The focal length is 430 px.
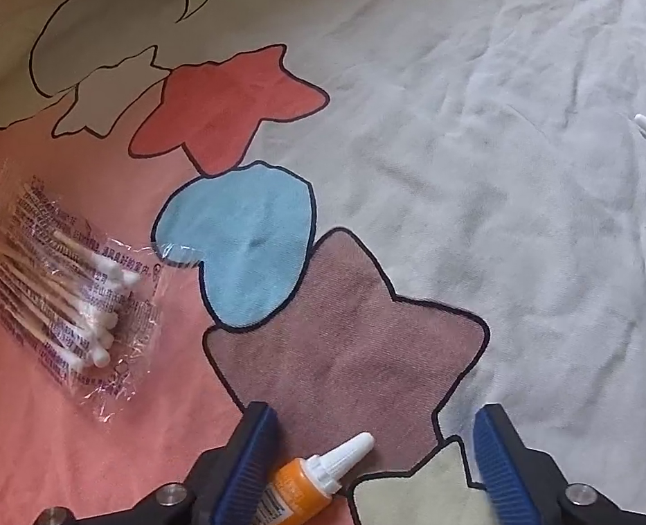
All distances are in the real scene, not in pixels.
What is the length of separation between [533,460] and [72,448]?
0.145 meters

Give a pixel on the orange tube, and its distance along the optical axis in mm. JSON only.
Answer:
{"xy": [280, 506], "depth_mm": 100}

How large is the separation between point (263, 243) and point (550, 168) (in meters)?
0.109

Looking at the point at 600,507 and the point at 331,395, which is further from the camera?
the point at 331,395

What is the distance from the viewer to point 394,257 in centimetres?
13.5

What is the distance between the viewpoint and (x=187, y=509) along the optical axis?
0.072m

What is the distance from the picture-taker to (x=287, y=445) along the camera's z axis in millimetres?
115

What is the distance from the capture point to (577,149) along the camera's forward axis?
0.145m

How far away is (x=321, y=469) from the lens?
0.105 metres

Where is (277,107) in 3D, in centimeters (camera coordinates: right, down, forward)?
(-1.9, -6.3, 16.6)

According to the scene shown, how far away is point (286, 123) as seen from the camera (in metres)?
0.162

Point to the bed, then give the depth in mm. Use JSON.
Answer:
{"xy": [528, 177], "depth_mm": 142}

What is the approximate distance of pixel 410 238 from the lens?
5.39 inches

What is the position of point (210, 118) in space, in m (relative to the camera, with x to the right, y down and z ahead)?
(-0.048, -0.061, 0.169)

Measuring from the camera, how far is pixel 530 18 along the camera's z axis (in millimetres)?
182

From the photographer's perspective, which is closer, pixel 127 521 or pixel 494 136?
pixel 127 521

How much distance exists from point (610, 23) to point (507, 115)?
128 millimetres

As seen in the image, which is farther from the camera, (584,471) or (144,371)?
(144,371)

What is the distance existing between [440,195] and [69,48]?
0.235 metres
